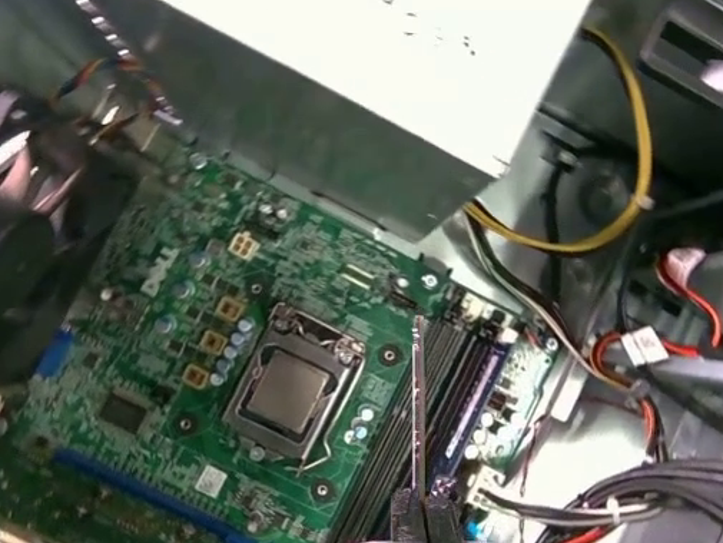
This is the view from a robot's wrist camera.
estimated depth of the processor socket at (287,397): 27.9 cm
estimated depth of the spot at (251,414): 27.9 cm
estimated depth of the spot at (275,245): 29.1 cm
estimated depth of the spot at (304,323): 28.6 cm
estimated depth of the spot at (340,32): 15.4 cm
